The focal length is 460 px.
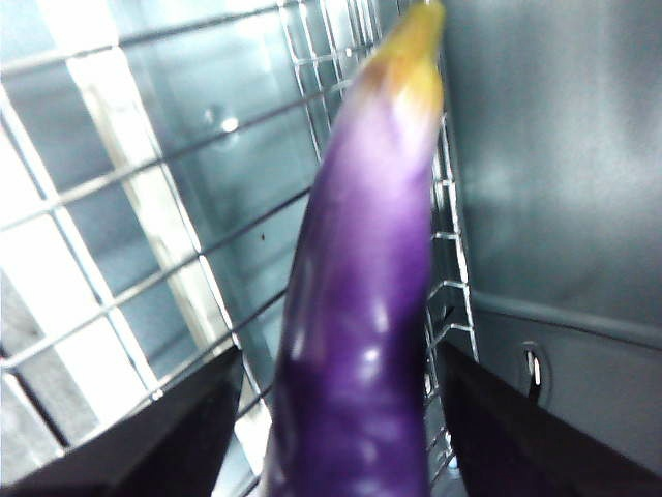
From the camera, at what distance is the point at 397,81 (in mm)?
82

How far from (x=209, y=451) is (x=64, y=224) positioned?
10.0 centimetres

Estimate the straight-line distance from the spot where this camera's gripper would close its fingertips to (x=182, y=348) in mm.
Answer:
98

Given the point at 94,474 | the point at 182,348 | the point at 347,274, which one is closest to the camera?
the point at 94,474

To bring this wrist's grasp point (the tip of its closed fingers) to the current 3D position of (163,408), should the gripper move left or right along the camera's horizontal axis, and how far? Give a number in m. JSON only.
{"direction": "left", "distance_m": 0.034}

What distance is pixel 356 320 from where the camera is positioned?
90 millimetres

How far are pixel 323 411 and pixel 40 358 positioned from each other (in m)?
0.115

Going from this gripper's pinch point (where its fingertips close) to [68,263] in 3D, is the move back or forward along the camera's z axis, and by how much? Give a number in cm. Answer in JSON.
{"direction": "forward", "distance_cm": 3.6}

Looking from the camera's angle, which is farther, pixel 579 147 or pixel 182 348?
pixel 579 147

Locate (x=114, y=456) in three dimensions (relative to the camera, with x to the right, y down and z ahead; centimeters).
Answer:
(-3.5, 3.3, 7.3)

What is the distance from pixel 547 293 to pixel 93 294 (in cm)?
21.8

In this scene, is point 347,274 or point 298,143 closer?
point 347,274

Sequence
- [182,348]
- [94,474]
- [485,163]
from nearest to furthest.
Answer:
[94,474]
[182,348]
[485,163]

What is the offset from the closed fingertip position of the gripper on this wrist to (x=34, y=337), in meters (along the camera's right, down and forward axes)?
(-0.101, 0.000, 0.030)

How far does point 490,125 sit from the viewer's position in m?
0.231

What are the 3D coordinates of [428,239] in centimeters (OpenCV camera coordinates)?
(1.8, -0.1, 9.5)

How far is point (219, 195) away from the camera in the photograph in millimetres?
197

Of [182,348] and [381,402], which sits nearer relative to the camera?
[381,402]

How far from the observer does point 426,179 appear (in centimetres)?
8.9

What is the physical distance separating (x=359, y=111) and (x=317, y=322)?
0.041m

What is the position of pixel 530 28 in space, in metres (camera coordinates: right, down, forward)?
(0.083, -0.095, 0.205)

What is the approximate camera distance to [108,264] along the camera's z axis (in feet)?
0.551

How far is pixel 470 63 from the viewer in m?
0.223

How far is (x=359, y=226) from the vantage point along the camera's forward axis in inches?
3.44

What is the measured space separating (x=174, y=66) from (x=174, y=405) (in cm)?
13.4

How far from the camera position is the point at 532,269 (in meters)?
0.252
